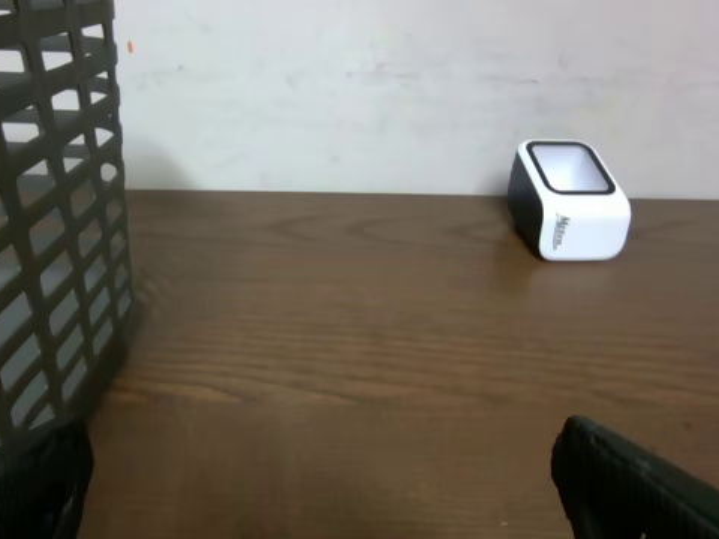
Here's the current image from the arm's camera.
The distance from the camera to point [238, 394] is thirty-two centimetres.
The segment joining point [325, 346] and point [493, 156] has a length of thirty-seven centimetres.
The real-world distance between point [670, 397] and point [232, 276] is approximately thirty-five centimetres.
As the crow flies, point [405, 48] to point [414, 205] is eighteen centimetres.
